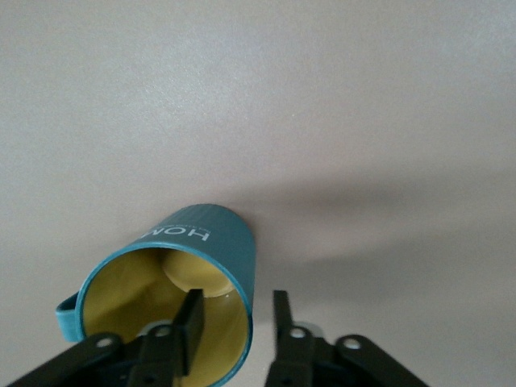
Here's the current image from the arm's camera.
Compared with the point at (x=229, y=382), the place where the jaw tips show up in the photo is higher.
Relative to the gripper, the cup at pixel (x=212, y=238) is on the left.
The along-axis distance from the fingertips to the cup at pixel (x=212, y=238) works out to 0.008 meters.
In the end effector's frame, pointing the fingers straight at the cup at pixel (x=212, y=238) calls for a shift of 0.015 meters to the left and 0.036 meters up.
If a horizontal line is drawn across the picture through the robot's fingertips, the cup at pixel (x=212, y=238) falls above it.
